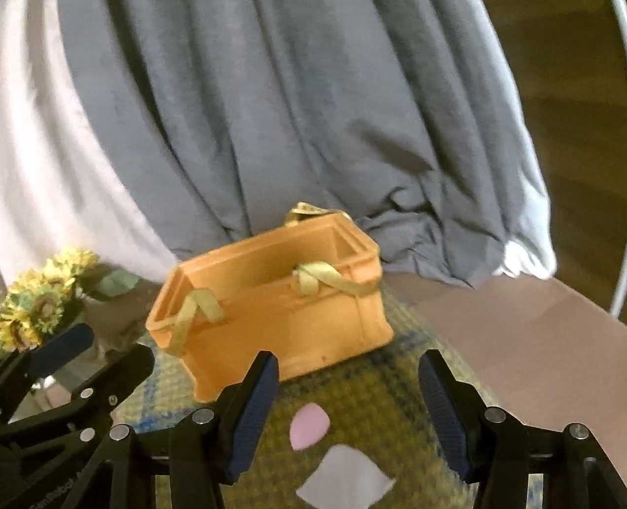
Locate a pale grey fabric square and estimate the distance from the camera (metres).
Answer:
[346, 485], 0.216 metres

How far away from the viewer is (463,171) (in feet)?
1.248

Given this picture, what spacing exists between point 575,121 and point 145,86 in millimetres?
644

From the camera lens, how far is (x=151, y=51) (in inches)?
13.35

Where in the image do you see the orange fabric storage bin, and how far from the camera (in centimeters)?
[274,301], 32.3 centimeters

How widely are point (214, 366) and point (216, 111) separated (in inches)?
14.93

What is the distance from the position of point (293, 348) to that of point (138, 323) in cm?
41.1

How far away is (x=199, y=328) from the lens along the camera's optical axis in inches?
12.31

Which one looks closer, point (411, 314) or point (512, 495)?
point (512, 495)

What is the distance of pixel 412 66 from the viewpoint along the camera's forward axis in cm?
35.2

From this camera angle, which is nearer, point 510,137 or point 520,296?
point 510,137

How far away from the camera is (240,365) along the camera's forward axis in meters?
0.356

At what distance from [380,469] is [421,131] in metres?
0.432

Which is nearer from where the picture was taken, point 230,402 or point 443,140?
point 230,402

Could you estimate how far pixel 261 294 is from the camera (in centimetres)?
31.6

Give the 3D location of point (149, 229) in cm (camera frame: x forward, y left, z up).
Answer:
(54.5, 33.1, 5.4)

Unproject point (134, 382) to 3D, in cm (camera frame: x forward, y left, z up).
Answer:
(12.1, 9.0, -6.0)

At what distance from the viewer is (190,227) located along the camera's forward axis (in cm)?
48.3

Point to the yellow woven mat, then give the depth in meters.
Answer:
(393, 360), 0.352 meters

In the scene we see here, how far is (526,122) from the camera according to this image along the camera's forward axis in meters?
0.360
